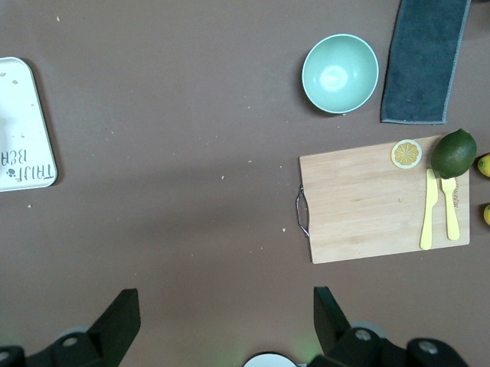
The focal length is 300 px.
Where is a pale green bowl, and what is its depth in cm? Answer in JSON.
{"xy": [341, 69], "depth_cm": 55.7}
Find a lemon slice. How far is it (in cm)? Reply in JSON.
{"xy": [407, 151], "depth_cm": 57.8}
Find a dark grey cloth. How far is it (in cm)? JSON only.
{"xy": [427, 34], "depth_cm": 54.3}
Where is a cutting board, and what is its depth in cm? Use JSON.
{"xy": [366, 202], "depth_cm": 60.7}
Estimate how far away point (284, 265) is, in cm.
65.9
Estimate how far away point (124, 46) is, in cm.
57.8
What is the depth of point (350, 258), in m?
0.637
